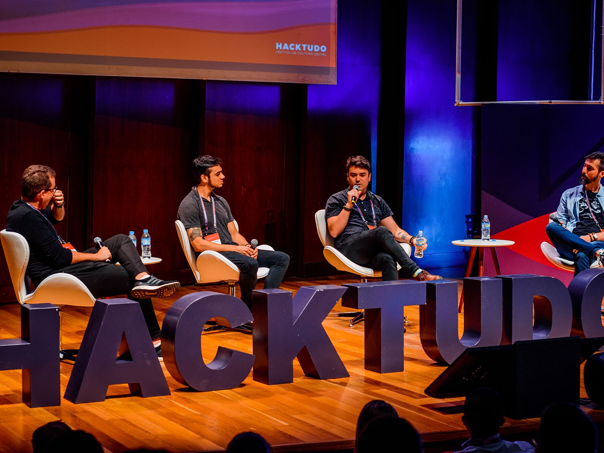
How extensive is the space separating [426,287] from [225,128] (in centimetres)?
380

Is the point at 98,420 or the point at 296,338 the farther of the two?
the point at 296,338

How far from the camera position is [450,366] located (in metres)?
3.30

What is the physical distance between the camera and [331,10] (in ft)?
23.6

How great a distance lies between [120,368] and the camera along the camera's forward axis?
3569mm

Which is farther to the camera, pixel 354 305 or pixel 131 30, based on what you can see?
pixel 131 30

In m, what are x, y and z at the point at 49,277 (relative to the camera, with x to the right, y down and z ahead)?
(-1.46, 0.30, 4.18)

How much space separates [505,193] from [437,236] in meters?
1.26

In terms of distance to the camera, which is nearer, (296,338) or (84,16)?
(296,338)

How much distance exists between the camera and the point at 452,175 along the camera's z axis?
8.36 metres

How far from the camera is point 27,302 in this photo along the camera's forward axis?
428 cm

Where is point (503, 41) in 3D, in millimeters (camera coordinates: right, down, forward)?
(2269, -2080, 8094)

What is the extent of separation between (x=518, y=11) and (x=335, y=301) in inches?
212

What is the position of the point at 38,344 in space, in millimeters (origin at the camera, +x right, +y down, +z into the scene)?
(-1250, 559, 3426)

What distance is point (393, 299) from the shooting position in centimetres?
420

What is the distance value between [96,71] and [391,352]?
3.67 m

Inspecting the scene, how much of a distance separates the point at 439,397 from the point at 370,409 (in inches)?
51.7

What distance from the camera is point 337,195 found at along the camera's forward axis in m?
5.86

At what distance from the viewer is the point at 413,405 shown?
3.56 m

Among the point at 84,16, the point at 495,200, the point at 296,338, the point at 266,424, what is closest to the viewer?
the point at 266,424

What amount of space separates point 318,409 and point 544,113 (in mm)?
4882

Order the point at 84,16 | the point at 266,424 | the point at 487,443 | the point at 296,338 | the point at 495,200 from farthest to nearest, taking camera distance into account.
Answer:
1. the point at 495,200
2. the point at 84,16
3. the point at 296,338
4. the point at 266,424
5. the point at 487,443

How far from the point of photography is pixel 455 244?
612 cm
